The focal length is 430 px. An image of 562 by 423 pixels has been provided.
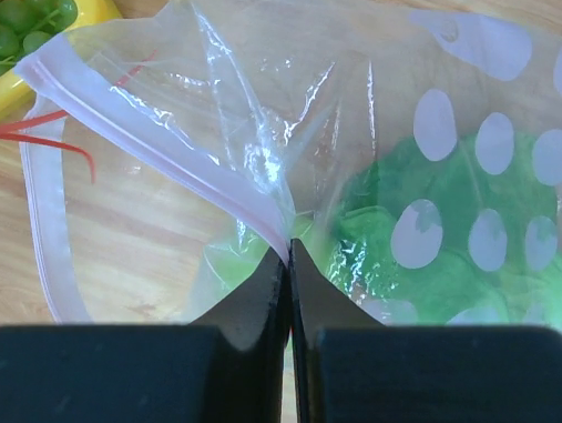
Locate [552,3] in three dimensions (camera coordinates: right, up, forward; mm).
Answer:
(161, 122, 241)

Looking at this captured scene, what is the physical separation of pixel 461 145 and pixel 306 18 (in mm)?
125

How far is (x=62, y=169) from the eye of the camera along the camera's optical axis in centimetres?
31.7

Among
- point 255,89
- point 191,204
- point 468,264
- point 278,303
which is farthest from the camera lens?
point 191,204

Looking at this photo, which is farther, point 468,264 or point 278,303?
point 468,264

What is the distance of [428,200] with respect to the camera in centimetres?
24.8

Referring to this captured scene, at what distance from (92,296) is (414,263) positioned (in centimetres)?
24.7

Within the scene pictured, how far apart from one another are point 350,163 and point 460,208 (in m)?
0.070

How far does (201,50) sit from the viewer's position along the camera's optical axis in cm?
26.8

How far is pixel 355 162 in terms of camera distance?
25.9 cm

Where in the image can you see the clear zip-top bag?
(307, 92)

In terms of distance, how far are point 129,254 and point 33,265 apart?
0.271 ft

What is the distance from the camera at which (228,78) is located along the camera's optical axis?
0.876 feet

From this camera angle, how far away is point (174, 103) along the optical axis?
25.9 cm

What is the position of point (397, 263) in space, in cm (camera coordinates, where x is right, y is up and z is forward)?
(6.5, -2.9, 24.1)

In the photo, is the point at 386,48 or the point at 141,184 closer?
the point at 386,48

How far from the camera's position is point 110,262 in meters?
0.331

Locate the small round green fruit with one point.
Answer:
[232, 259]

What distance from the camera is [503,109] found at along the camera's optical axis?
0.261m
